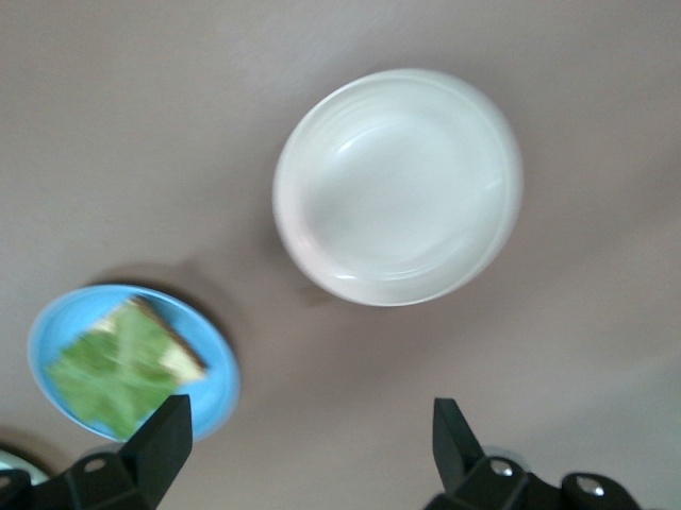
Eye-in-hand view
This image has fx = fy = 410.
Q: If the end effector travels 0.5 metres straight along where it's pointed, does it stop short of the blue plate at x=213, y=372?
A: no
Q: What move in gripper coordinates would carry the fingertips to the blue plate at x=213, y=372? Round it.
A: left: 5 inches, down: 4 inches and forward: 10 inches
